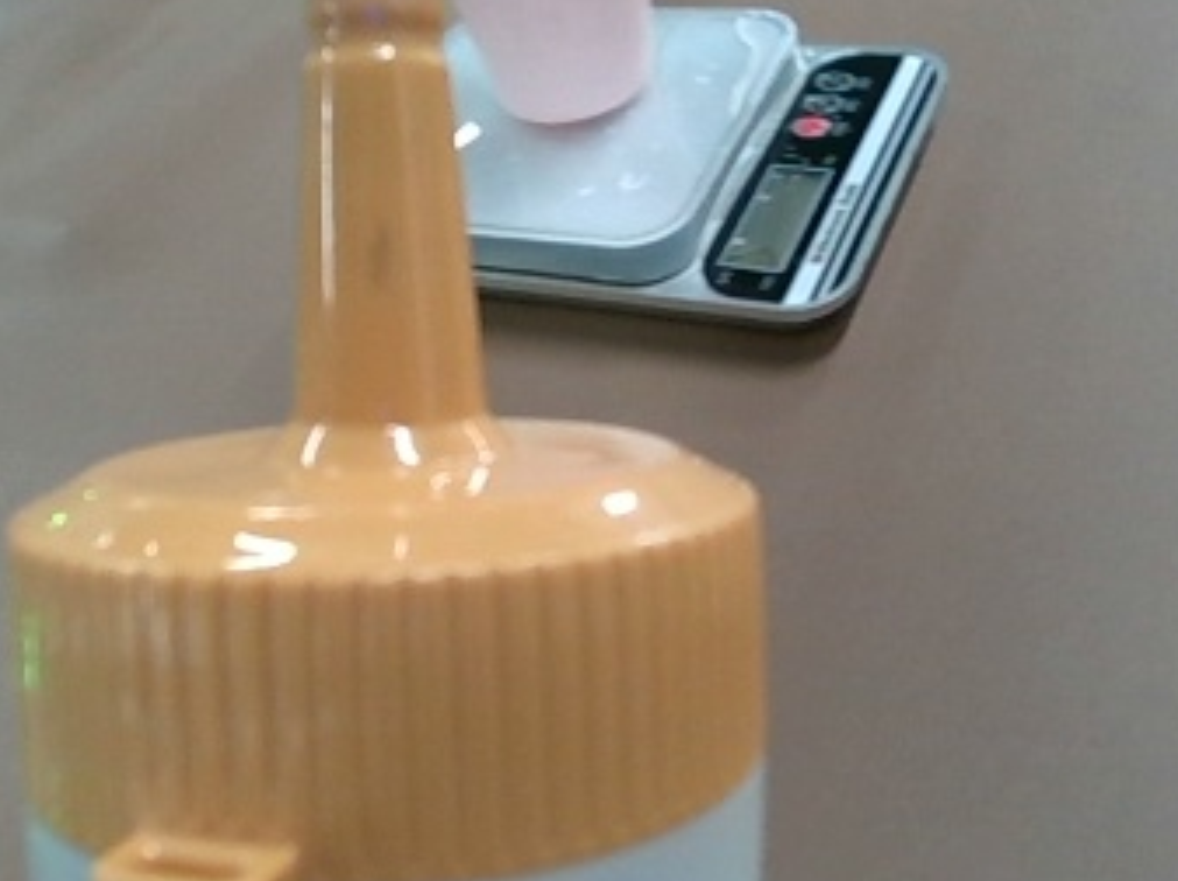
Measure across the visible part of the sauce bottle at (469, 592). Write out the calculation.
Actual span ≈ 5.1 cm
Opposite edges: (15, 592), (763, 592)
Span in pixels = 763 − 15 = 748 px
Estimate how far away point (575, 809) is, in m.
0.08
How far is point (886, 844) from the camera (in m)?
0.31
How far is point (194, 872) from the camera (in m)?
0.08
